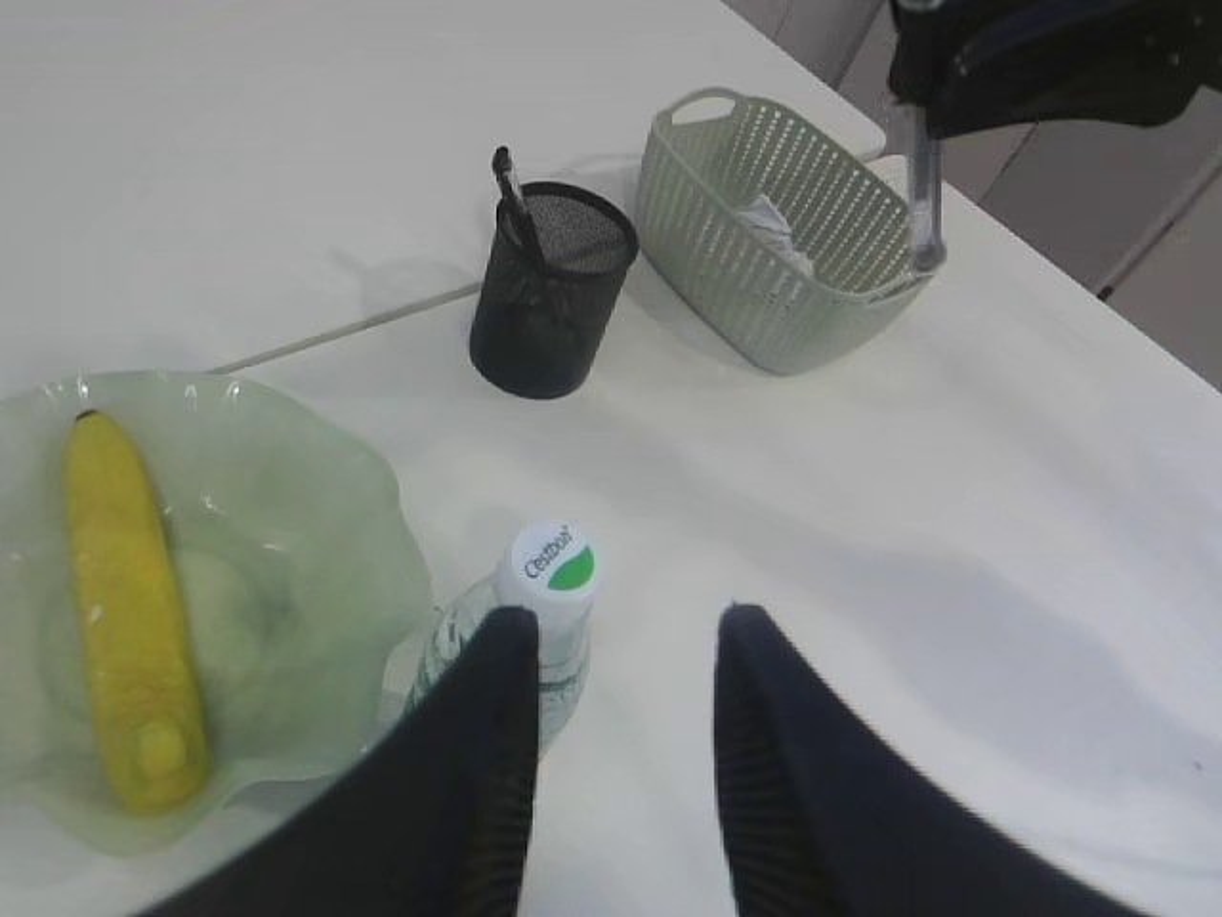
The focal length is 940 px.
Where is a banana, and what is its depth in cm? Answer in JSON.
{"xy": [146, 705], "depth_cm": 36.1}
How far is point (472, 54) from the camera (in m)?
0.834
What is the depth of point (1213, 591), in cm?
65.8
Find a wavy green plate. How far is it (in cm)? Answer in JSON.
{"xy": [302, 574], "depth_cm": 45.1}
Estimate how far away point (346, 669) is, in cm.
41.1
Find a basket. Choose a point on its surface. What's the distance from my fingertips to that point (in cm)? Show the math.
Where the fingertips would meet: pixel (630, 676), depth ≈ 12.0 cm
Basket: pixel (787, 319), depth ≈ 62.3 cm
Ahead = object depth − fingertip depth = 62.3 − 12.0 = 50.3 cm
Right of the fingertips ≈ 11.4 cm
Down from the fingertips ≈ -10.4 cm
Total distance = √(ahead² + right² + down²) = √(50.3² + 11.4² + (-10.4)²) = 52.6 cm
